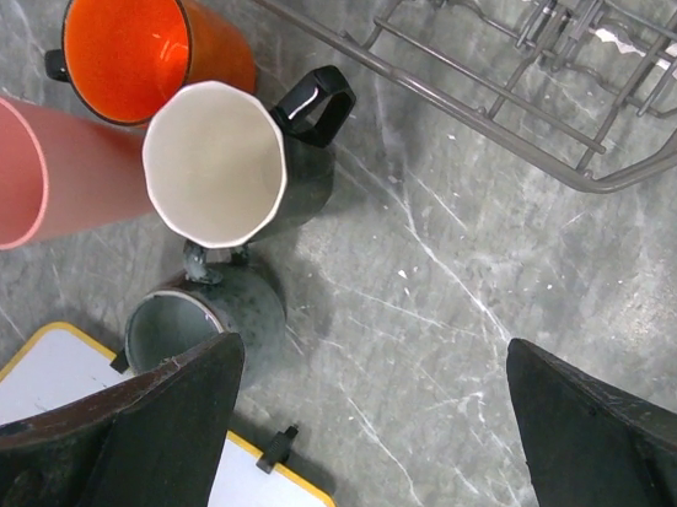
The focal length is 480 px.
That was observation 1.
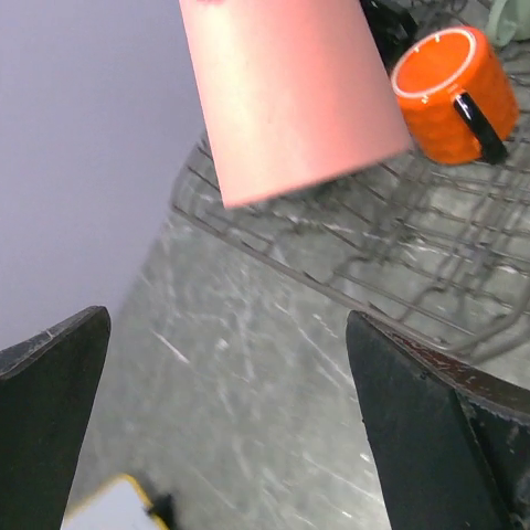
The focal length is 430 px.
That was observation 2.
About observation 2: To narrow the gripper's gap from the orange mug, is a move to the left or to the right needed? right
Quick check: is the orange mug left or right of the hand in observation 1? left
